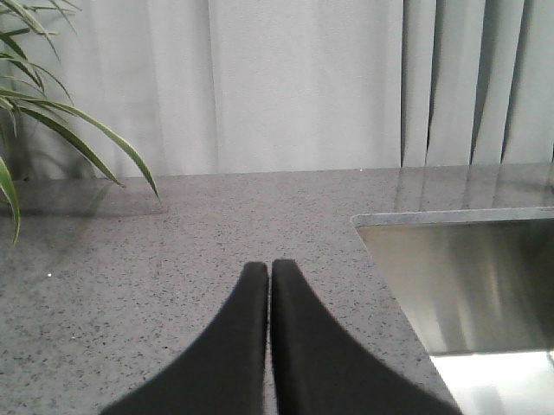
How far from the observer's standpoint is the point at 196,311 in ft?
1.067

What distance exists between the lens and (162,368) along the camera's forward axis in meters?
0.269

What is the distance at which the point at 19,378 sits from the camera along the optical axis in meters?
0.265

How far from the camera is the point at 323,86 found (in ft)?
2.029

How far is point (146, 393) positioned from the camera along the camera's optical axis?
0.061 meters

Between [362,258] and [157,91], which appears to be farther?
[157,91]

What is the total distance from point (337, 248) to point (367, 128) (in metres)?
0.282

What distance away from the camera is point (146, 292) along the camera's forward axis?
1.153ft

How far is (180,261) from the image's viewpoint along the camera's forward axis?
401mm

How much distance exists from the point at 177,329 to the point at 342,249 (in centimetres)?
18.1

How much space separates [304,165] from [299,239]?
0.237 m

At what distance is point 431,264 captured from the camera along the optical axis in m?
0.518

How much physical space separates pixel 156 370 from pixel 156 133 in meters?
0.422

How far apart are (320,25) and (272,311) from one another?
556 mm

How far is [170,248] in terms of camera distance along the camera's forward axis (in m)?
0.425

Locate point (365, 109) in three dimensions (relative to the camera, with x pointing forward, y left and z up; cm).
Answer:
(63.1, -14.7, 12.4)

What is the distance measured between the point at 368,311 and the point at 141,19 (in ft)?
1.564

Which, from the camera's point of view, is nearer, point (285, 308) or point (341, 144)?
point (285, 308)

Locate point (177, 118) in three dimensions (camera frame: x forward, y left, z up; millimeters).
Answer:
(621, 128, 108)

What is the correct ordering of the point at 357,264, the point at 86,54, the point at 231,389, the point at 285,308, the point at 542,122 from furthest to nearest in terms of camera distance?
the point at 542,122, the point at 86,54, the point at 357,264, the point at 285,308, the point at 231,389

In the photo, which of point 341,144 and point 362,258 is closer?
point 362,258

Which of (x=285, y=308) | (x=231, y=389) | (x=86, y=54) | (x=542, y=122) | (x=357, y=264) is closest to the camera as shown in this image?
(x=231, y=389)

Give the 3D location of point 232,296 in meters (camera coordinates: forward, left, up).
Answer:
(0.096, 0.008, -0.023)
